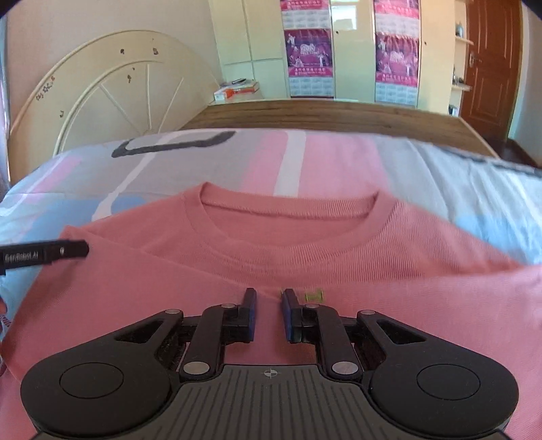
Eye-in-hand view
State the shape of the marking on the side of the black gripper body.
The marking is a rounded oval outline.
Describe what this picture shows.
Two black grippers reach over a crumpled pink cloth spread on a surface with a pastel striped covering, with furniture in the background.
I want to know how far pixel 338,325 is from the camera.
7.9 cm
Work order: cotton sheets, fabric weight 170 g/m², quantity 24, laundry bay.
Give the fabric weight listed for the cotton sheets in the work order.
170 g/m²
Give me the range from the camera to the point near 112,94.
84.6 cm
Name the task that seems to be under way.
Spreading or folding a cloth
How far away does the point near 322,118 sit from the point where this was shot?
129.0 cm
